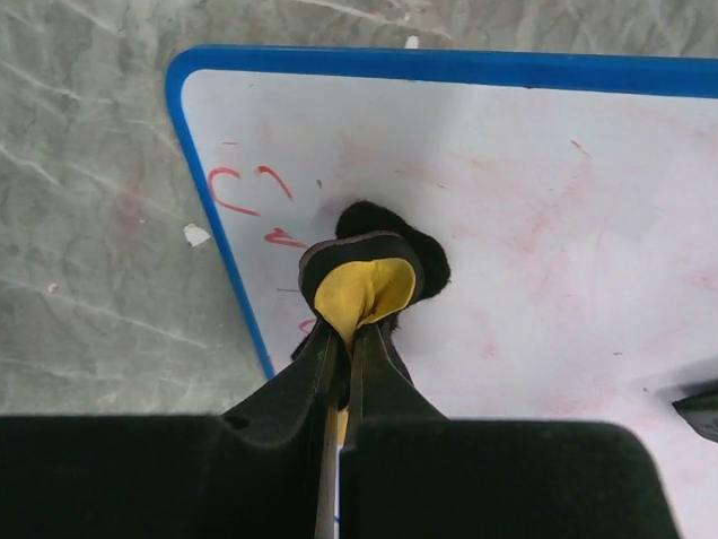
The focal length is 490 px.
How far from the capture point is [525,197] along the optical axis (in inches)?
4.55

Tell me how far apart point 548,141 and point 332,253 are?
0.058 metres

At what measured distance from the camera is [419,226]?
0.137 meters

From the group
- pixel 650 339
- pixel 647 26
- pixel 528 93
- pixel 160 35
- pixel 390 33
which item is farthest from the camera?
pixel 647 26

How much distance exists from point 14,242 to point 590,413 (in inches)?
7.81

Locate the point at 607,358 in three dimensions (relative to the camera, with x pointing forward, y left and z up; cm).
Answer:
(13.4, -6.9, -2.5)

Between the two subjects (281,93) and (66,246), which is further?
(66,246)

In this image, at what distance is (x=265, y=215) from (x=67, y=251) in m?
0.074

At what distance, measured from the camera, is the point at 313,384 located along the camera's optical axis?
91 mm

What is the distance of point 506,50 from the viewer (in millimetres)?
188

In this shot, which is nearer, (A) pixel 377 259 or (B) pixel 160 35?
(A) pixel 377 259

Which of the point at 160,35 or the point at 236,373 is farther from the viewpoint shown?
the point at 236,373

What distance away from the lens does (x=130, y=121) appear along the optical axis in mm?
159

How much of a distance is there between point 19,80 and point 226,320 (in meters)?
0.115

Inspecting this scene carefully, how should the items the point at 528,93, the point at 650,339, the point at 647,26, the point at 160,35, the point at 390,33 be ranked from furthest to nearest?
the point at 647,26 → the point at 390,33 → the point at 160,35 → the point at 650,339 → the point at 528,93

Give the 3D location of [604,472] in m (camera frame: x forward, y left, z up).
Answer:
(0.030, -0.016, -0.013)

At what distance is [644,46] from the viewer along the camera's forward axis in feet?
0.685

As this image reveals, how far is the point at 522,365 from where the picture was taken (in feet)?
0.495

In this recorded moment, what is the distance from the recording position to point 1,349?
190 mm

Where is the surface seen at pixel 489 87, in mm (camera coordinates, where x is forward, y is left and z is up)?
(104, -28, 39)

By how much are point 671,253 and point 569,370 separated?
49 millimetres

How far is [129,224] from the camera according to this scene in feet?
0.586

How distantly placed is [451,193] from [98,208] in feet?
0.406
